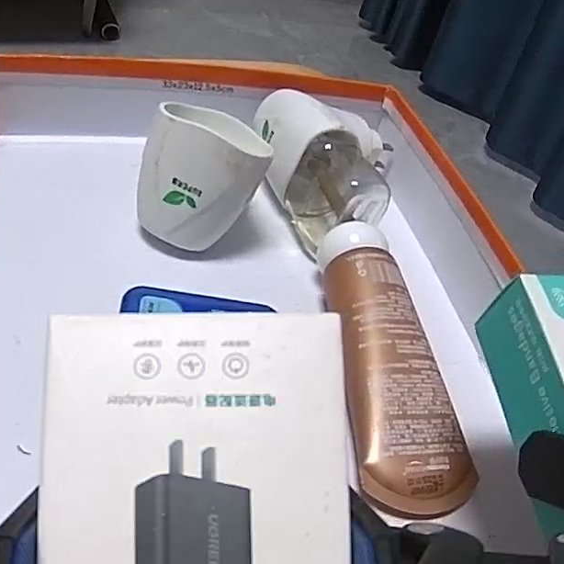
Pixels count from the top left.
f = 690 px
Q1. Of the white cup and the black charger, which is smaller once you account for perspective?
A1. The black charger.

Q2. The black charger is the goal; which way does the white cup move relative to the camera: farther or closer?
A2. Closer.

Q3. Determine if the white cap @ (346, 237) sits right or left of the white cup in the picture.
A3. Right.

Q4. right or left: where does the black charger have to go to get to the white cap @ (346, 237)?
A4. Right.

